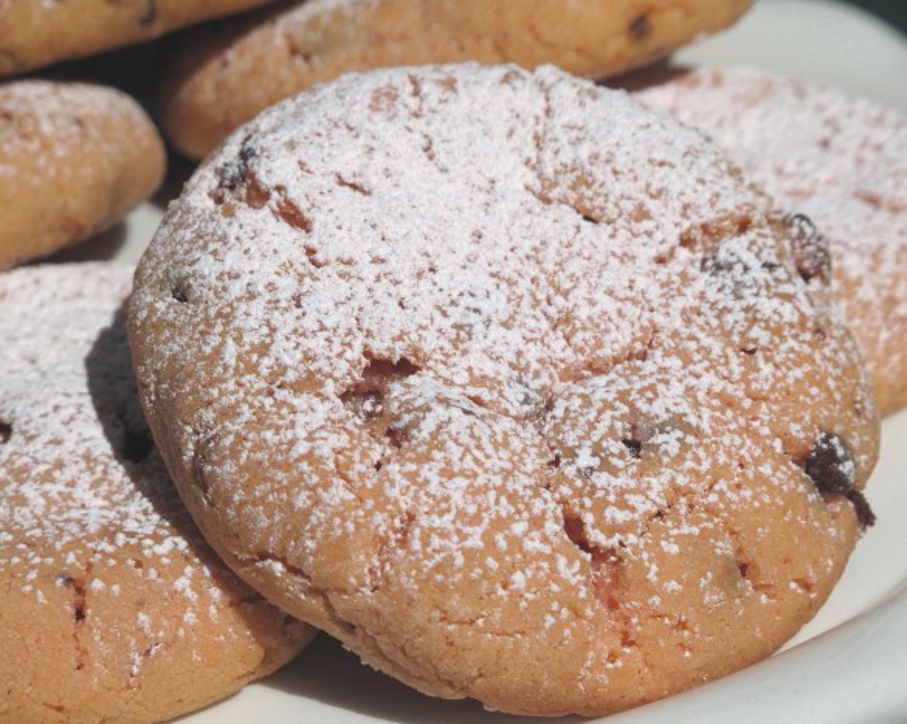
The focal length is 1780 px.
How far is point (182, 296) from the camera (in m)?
0.160
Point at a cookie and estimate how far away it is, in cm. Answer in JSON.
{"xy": [501, 388], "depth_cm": 15.5}
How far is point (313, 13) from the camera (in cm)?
20.8
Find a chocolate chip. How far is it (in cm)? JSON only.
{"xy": [808, 248], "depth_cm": 17.1}
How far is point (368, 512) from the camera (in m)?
0.146
